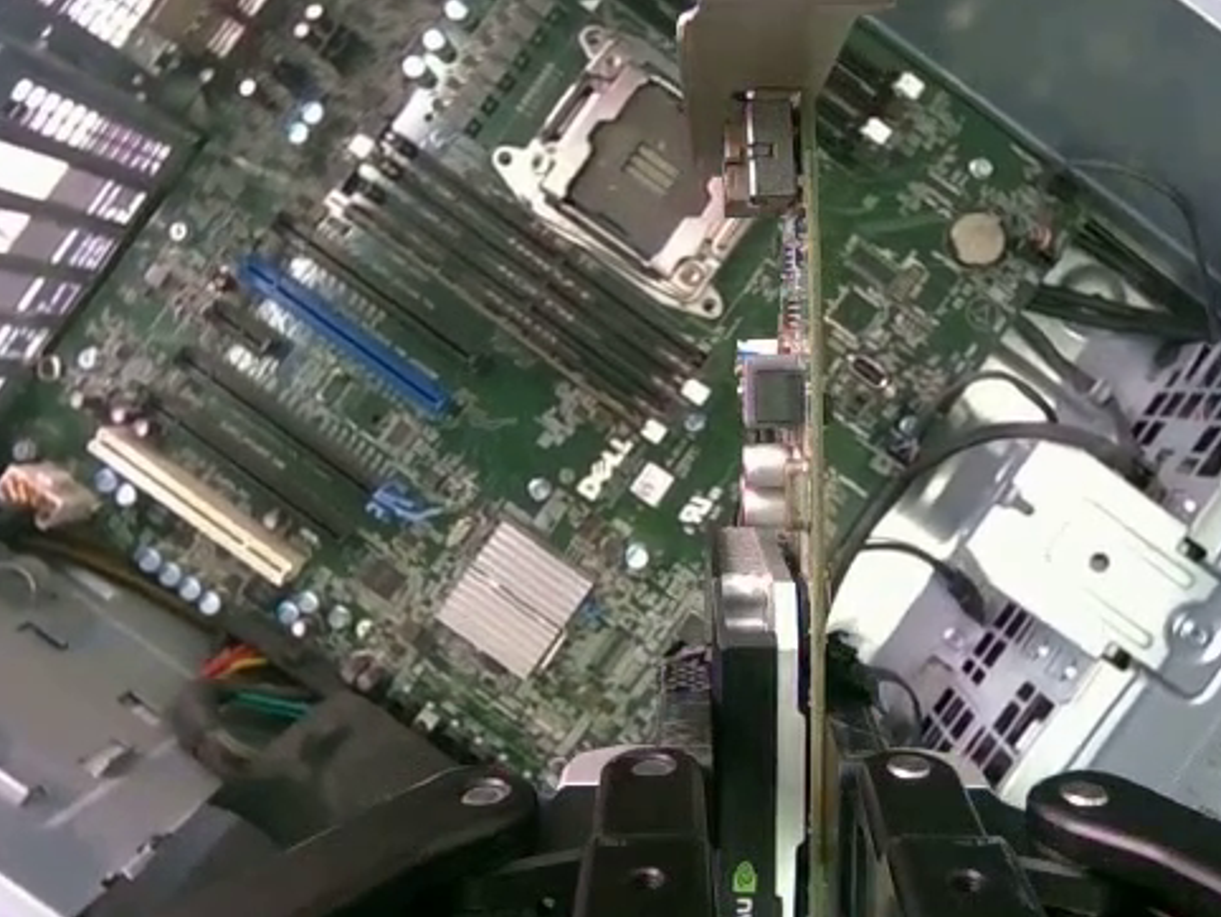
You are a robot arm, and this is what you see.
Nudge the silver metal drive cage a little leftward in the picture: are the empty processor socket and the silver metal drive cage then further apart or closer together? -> closer together
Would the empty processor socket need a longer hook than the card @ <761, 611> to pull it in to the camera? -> yes
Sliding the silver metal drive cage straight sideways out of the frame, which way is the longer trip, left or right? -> left
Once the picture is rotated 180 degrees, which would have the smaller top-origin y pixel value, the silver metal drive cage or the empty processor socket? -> the silver metal drive cage
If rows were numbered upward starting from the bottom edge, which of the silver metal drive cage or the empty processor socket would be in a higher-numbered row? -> the empty processor socket
